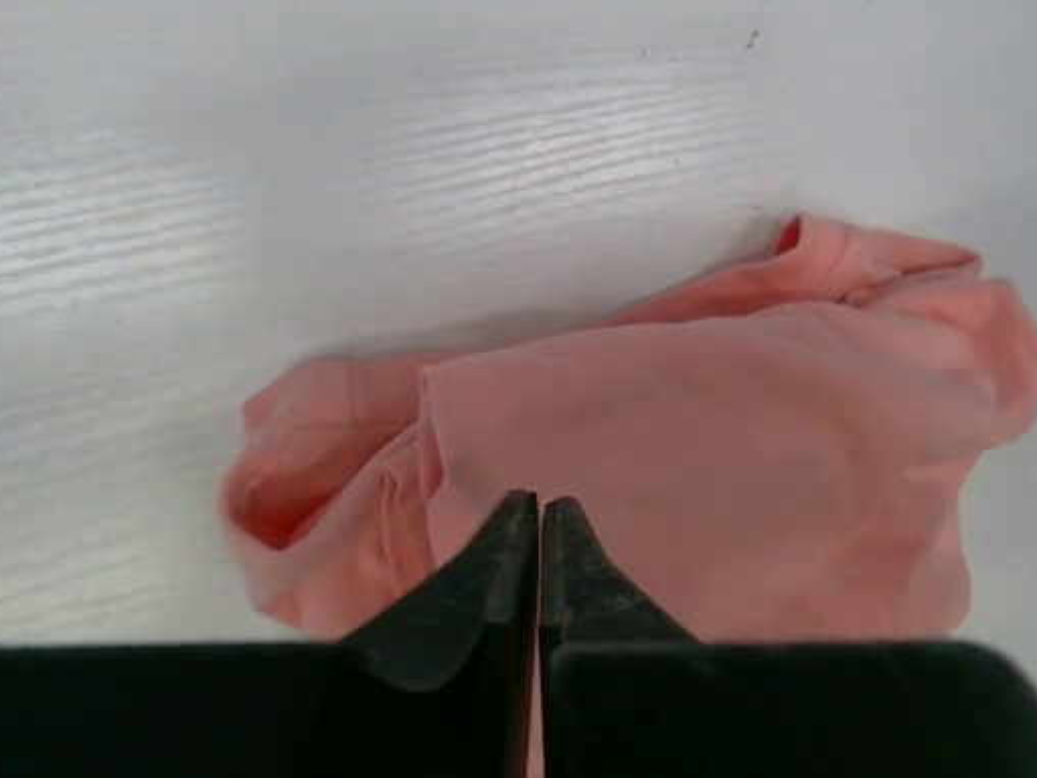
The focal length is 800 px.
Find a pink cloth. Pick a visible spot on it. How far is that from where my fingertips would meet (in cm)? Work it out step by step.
Where the fingertips would meet: pixel (543, 499), depth ≈ 14.9 cm
Pink cloth: pixel (764, 436), depth ≈ 20.4 cm
Ahead = object depth − fingertip depth = 20.4 − 14.9 = 5.5 cm
Right of the fingertips ≈ 5.5 cm
Down from the fingertips ≈ -1.0 cm
Straight-line distance = √(ahead² + right² + down²) = √(5.5² + 5.5² + (-1.0)²) = 7.8 cm
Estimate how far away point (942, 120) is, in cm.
26.9
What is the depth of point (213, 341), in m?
0.206
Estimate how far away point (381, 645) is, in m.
0.076
